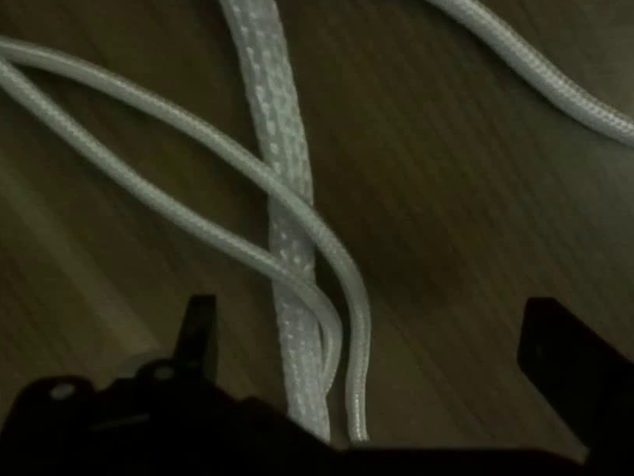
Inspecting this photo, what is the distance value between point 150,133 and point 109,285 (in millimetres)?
57

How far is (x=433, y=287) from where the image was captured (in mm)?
188

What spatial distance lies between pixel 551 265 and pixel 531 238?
0.011 meters

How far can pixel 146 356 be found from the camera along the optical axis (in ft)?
0.670

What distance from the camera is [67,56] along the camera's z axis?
160 mm

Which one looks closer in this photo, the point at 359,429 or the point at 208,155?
the point at 208,155

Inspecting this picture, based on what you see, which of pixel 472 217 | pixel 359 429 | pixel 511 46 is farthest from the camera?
pixel 359 429

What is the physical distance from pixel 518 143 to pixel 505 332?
6.3 cm

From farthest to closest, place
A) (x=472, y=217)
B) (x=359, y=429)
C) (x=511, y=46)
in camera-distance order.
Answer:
1. (x=359, y=429)
2. (x=472, y=217)
3. (x=511, y=46)

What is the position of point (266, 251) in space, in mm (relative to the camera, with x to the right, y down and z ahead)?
(-16, 4, 181)

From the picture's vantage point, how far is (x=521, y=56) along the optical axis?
0.510 ft

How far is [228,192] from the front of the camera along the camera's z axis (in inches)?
7.04

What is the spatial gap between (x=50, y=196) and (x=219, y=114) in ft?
0.213

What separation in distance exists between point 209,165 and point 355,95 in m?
0.049

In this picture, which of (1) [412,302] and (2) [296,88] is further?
(1) [412,302]

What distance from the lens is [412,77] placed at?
0.536ft

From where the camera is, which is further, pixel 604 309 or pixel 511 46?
pixel 604 309

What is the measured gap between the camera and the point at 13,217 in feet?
0.605

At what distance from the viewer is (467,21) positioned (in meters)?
0.153

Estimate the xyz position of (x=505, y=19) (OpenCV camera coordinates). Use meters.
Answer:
(0.050, -0.058, 0.157)

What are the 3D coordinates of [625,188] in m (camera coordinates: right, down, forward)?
(0.088, -0.014, 0.173)

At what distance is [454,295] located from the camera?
0.618 feet

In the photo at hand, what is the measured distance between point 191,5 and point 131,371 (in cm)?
12.9
